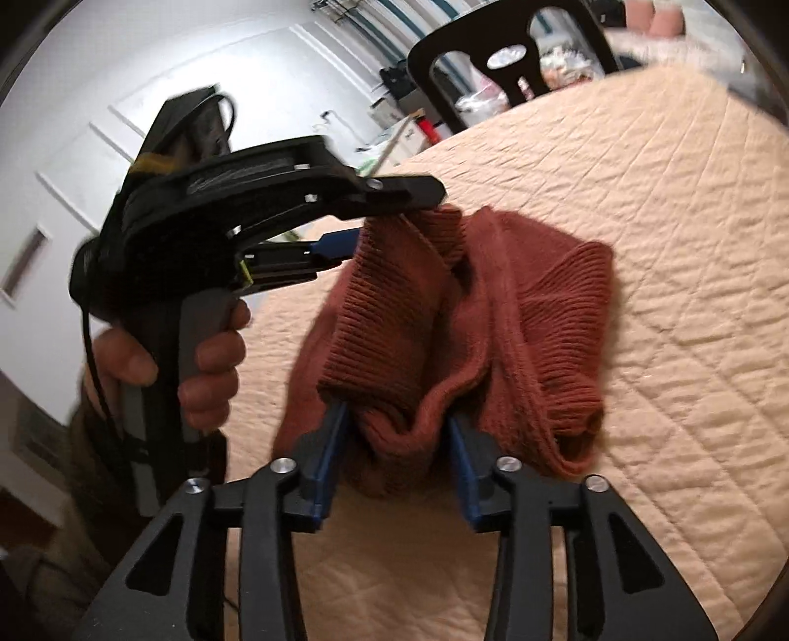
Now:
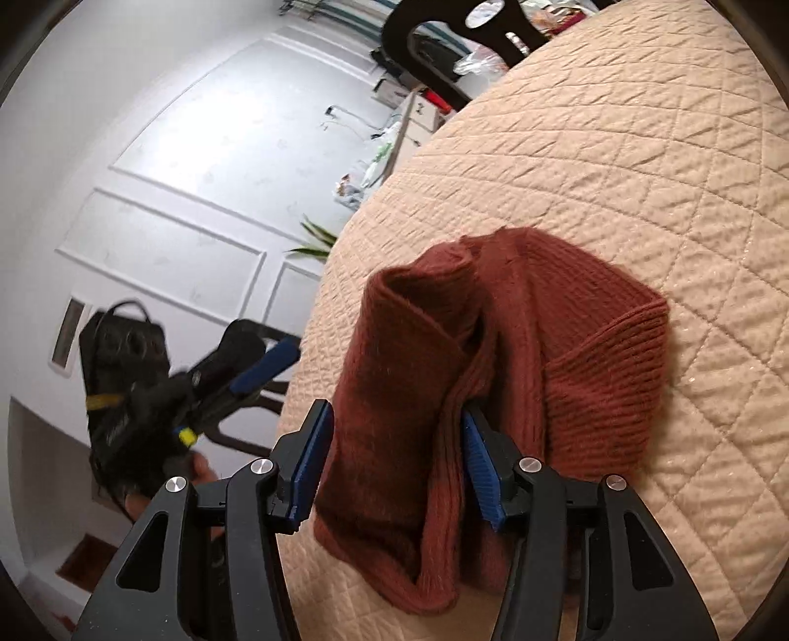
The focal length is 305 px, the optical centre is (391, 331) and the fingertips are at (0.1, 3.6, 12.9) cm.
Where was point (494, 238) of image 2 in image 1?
[480, 211]
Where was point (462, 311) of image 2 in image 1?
[452, 246]
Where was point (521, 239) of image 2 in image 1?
[502, 216]
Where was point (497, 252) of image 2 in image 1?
[482, 220]
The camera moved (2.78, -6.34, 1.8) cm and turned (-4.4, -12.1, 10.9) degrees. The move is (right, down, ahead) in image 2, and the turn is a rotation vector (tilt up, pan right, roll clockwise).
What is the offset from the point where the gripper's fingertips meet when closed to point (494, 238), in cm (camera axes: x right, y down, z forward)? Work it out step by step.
Same point in image 1: (480, 211)
Lens distortion: too large to triangulate
Depth ≈ 16.4 cm
Right of the camera ≈ 5.9 cm
Down from the camera ≈ -5.4 cm
From the fingertips = (right, down, depth) - fingertips = (5.9, -5.4, 16.4) - (0.1, 3.6, 12.9) = (5.8, -9.0, 3.5) cm
Would the fingertips close on that exact spot? no
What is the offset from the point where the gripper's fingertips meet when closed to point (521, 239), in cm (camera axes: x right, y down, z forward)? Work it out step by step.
Same point in image 1: (502, 216)
Lens distortion: too large to triangulate
Depth ≈ 14.9 cm
Right of the camera ≈ 7.0 cm
Down from the camera ≈ -5.0 cm
From the fingertips = (right, down, depth) - fingertips = (7.0, -5.0, 14.9) - (0.1, 3.6, 12.9) = (6.9, -8.6, 2.0) cm
Would the fingertips close on that exact spot? no
